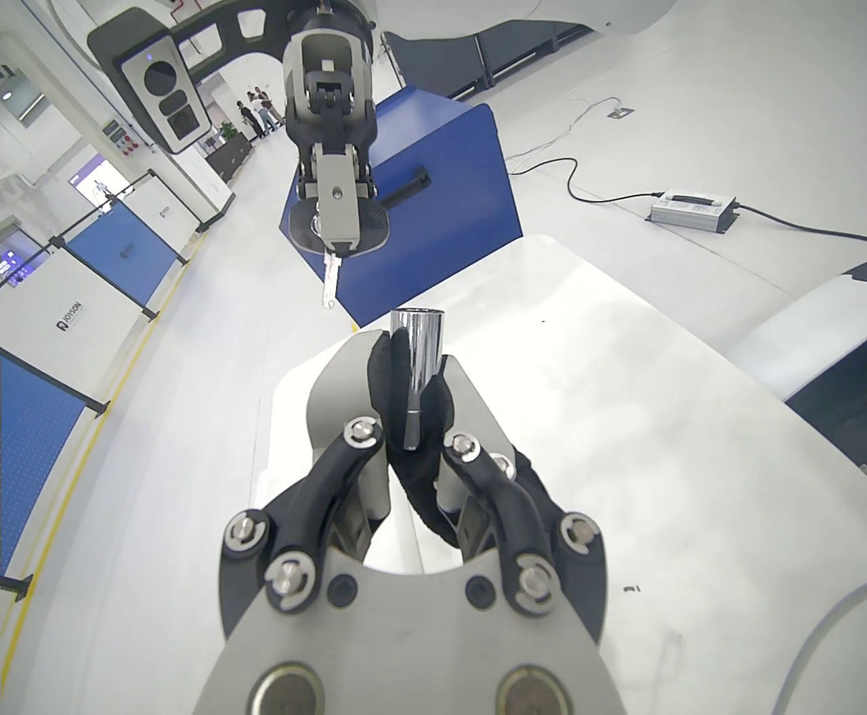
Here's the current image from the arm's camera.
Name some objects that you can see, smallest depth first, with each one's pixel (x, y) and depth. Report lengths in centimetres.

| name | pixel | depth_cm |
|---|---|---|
| blue partition panel | [467, 212] | 61.1 |
| silver power adapter | [701, 211] | 112.8 |
| blue partition panel | [118, 245] | 371.8 |
| white partition panel | [152, 201] | 462.3 |
| white partition panel | [189, 162] | 508.6 |

